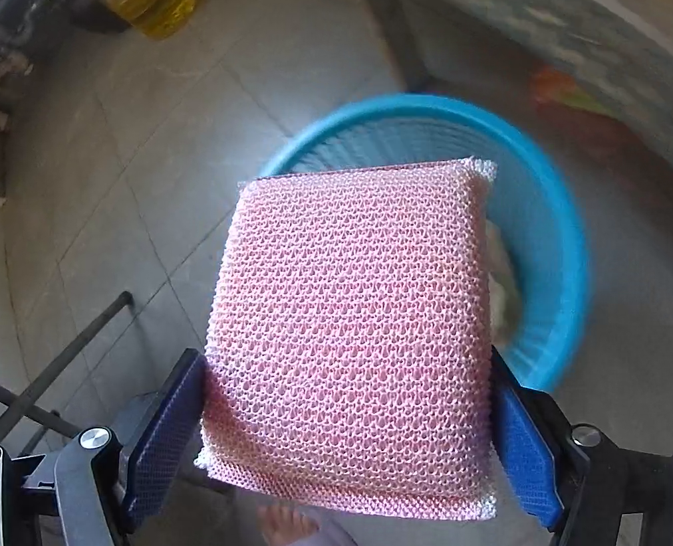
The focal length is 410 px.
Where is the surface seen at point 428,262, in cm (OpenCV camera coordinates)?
(2.4, -0.3, 10.3)

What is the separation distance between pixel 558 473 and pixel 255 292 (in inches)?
3.54

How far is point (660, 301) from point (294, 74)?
60.2cm

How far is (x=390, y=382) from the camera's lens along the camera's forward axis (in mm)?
94

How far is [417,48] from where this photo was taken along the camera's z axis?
449 millimetres

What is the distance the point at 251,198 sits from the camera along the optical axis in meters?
0.133

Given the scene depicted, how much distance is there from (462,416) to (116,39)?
4.115 feet

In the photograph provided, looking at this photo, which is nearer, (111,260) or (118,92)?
(111,260)

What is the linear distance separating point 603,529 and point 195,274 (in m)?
0.615

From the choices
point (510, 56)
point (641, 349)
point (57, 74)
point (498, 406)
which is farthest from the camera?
point (57, 74)

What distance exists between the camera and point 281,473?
0.325 feet

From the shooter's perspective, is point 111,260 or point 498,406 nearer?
point 498,406

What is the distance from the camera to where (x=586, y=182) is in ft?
1.286

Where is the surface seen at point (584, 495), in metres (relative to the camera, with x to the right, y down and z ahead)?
(0.042, 0.039, 0.053)

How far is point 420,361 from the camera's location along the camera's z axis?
0.308 feet

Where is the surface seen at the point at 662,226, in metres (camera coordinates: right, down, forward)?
(0.362, -0.047, 0.347)

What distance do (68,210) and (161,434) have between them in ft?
3.131

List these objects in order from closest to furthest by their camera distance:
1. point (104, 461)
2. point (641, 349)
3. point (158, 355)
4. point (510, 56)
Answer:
point (104, 461)
point (641, 349)
point (510, 56)
point (158, 355)

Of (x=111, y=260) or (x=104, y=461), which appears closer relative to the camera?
(x=104, y=461)

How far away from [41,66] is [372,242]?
167.5 cm

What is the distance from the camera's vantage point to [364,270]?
0.355 feet

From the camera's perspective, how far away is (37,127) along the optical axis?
1016 mm

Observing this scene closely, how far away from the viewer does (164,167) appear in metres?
0.681
